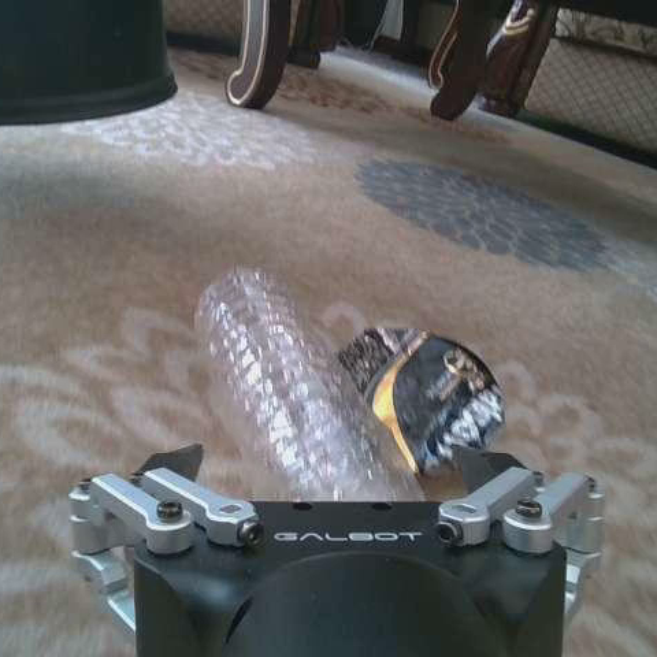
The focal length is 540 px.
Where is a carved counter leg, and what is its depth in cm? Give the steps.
Location: (262, 47)
Edge pixels: (242, 49), (286, 58)
Size in the image = √((286 - 242)² + (58 - 49)²) = 45 px
Real size ≈ 7.9 cm
Distance from the camera = focal length × real size / size in the image = 540 × 7.9 / 45 = 94.8 cm
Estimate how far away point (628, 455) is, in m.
0.341
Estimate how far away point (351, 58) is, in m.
2.276
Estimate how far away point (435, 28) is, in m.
2.646
